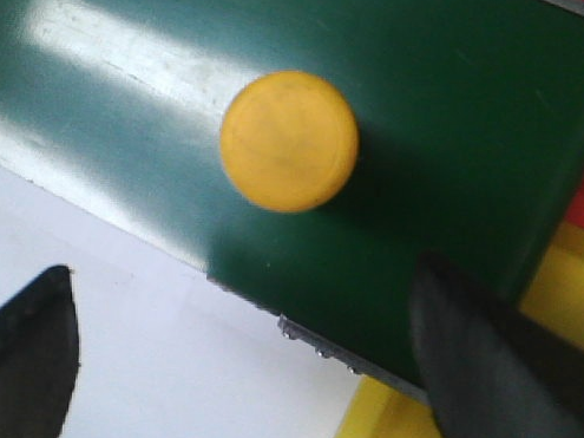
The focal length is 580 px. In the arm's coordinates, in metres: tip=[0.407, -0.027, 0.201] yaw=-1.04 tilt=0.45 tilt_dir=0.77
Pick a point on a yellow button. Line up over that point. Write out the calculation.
Yellow button: pixel (290, 138)
Going straight down, the gripper lands at: (283, 249)
Gap right in the picture ≈ 0.007 m
Gap up in the picture ≈ 0.036 m
Picture right, in the arm's axes = (cos(yaw), sin(yaw)) = (cos(-1.04), sin(-1.04)) = (0.506, -0.862)
Picture up, in the arm's axes = (-sin(yaw), cos(yaw)) = (0.862, 0.506)
Move = gap right × picture right + gap up × picture up = 0.007 × (0.506, -0.862) + 0.036 × (0.862, 0.506) = (0.035, 0.012) m
Target = tip + move = (0.407, -0.027) + (0.035, 0.012) = (0.442, -0.015) m
Distance to move = √(0.035² + 0.012²) = 0.037 m
Lined up before moving (within 0.02 m)? 0.037 ≥ 0.02, so no
